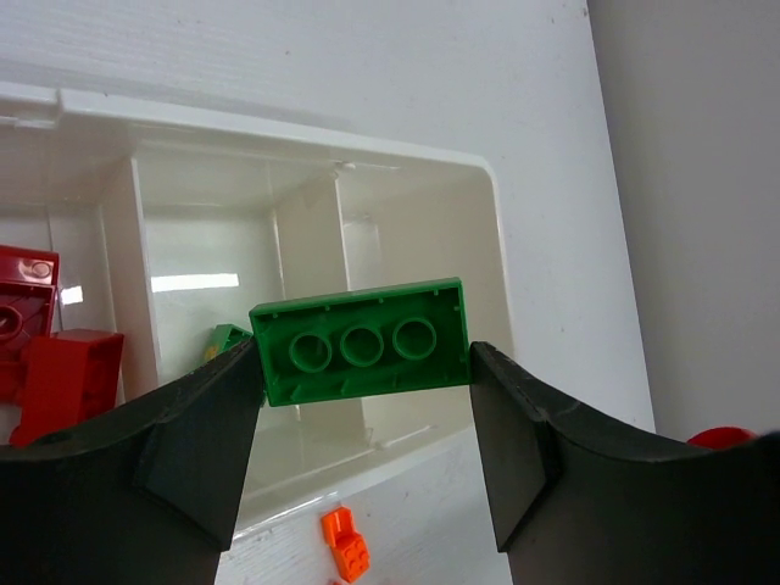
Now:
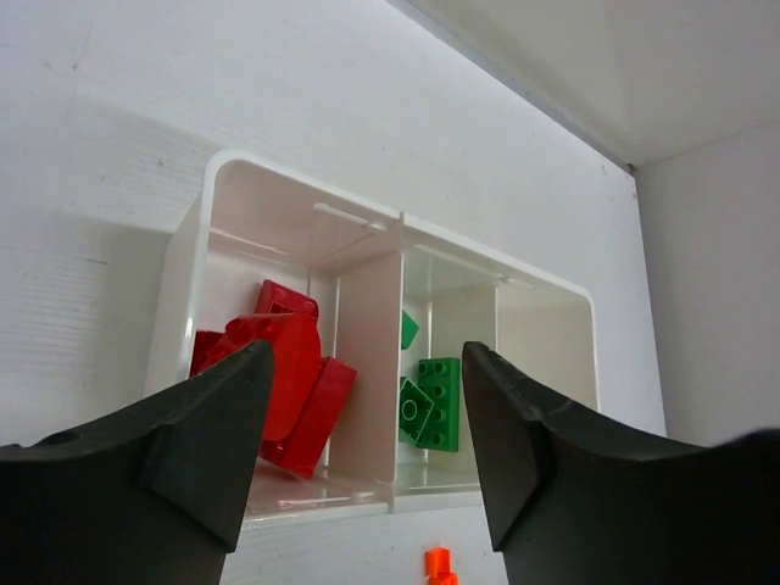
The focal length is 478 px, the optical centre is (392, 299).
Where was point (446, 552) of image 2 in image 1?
[347, 512]
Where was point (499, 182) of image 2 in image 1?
[373, 18]
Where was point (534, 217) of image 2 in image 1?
[435, 62]
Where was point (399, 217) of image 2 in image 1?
[56, 100]
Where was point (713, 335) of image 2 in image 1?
[686, 176]
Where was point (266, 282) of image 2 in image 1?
out of view
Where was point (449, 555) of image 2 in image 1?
[350, 514]
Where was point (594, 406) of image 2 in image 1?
[504, 314]
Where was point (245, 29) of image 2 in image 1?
out of view
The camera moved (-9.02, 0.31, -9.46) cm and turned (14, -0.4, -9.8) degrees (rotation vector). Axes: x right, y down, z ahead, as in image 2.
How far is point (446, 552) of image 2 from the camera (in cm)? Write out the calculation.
In image 1: (347, 512)
Lens distortion: small
Without the rotation = (347, 512) rotated by (-14, 0.4, 9.8) degrees = (291, 659)
Disparity in x = 291 - 446 = -155 px
Pixels from centre = 291 - 392 = -101 px
Depth = (focal length × move right - pixels from centre × move ahead) / disparity = (478 × (-9.02) - (-101) × (-9.46)) / (-155) = (-4311.56 - 955.46) / (-155) = -5267.02 / (-155) = 34.0 cm
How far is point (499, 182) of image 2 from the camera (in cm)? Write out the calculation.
In image 1: (373, 18)
Lens distortion: small
Without the rotation = (373, 18) rotated by (-14, 0.4, 9.8) degrees = (412, 158)
Disparity in x = 412 - 499 = -87 px
Pixels from centre = 412 - 392 = 20 px
Depth = (focal length × move right - pixels from centre × move ahead) / disparity = (478 × (-9.02) - 20 × (-9.46)) / (-87) = (-4311.56 - (-189.2)) / (-87) = -4122.36 / (-87) = 47.4 cm
